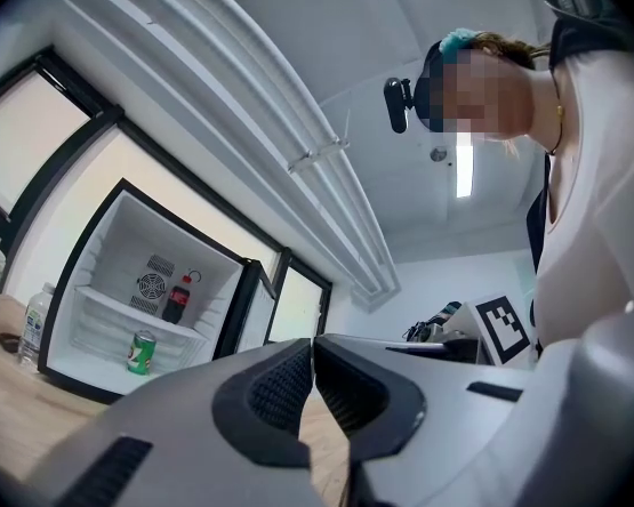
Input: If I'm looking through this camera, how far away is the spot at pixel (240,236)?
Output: I'd estimate 50.3 in.
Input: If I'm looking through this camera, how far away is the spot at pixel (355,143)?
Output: I'd estimate 76.1 in.
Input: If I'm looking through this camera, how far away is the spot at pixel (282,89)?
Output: I'd estimate 24.2 in.
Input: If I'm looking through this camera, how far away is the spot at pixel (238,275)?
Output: I'd estimate 18.8 in.
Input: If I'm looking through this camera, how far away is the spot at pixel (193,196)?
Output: I'd estimate 38.0 in.
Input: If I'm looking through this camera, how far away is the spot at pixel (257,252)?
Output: I'd estimate 55.3 in.
